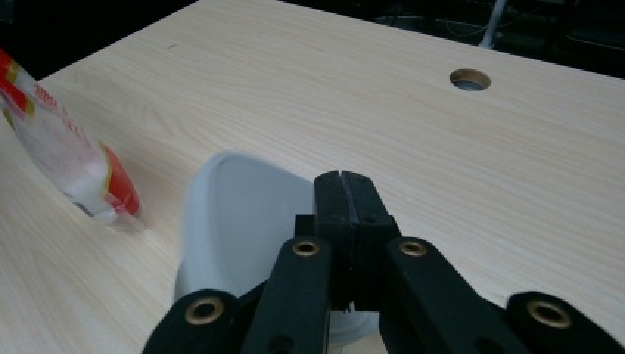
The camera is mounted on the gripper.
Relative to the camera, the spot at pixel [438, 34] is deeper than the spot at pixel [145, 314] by 140 cm.
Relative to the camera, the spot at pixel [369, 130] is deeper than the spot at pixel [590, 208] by 9 cm.
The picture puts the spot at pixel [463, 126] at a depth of 35 cm.
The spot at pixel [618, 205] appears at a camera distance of 27 cm.
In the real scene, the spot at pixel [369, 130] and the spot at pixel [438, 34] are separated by 157 cm, point to point.
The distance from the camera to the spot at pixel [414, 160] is 32 cm.
